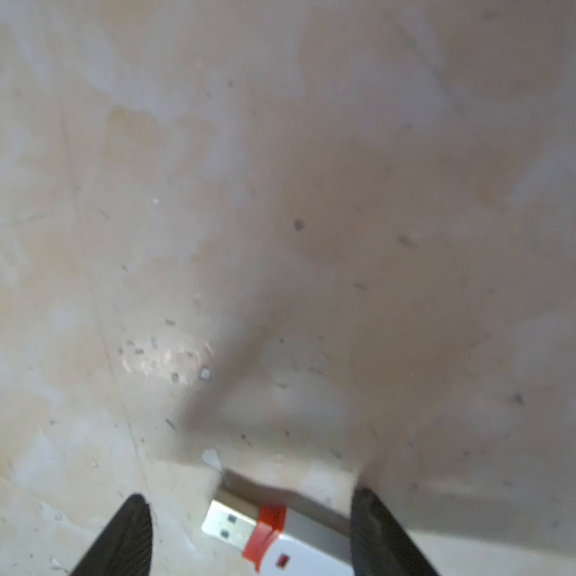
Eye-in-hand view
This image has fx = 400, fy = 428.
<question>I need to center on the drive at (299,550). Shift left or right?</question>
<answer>right</answer>
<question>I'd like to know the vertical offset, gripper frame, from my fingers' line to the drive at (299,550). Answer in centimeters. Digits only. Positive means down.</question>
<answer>+1.7</answer>
